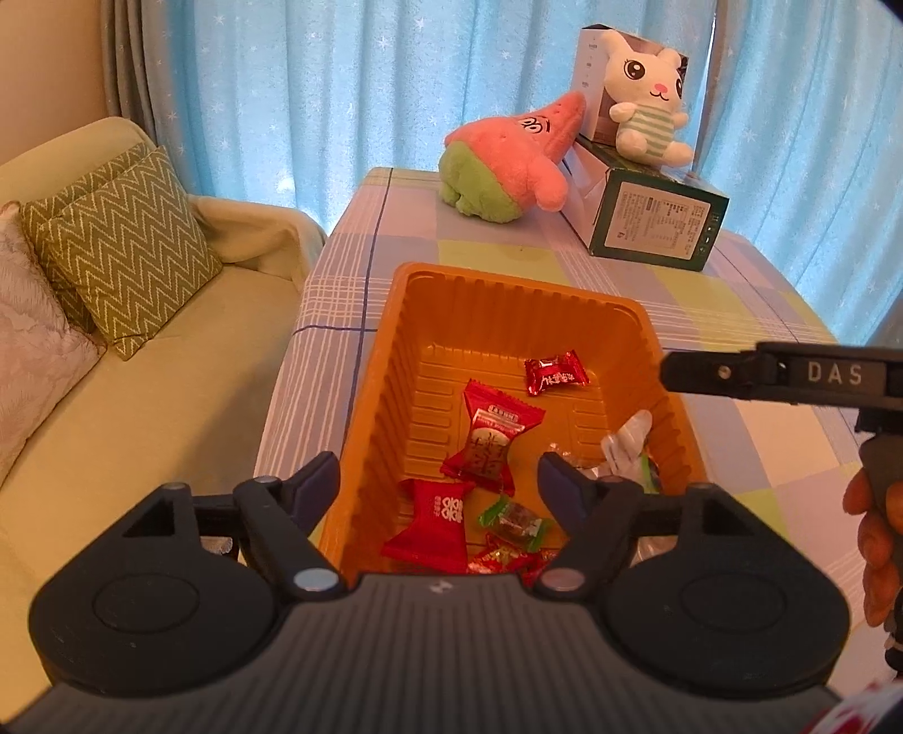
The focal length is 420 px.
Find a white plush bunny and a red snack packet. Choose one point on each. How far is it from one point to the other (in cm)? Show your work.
White plush bunny: at (644, 85), depth ≈ 40.3 cm
Red snack packet: at (500, 416), depth ≈ 25.4 cm
Offset in the image plane ≈ 43.6 cm
Depth offset = 40.3 - 25.4 = 14.9 cm
Total distance = √(offset in the image plane² + depth offset²) = √(43.6² + 14.9²) = 46.1 cm
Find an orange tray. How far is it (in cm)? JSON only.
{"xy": [452, 324], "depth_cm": 35.3}
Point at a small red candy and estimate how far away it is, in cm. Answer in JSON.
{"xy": [559, 370], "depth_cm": 34.0}
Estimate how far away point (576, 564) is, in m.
0.063
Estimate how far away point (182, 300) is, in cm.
84.7
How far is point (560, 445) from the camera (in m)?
0.302
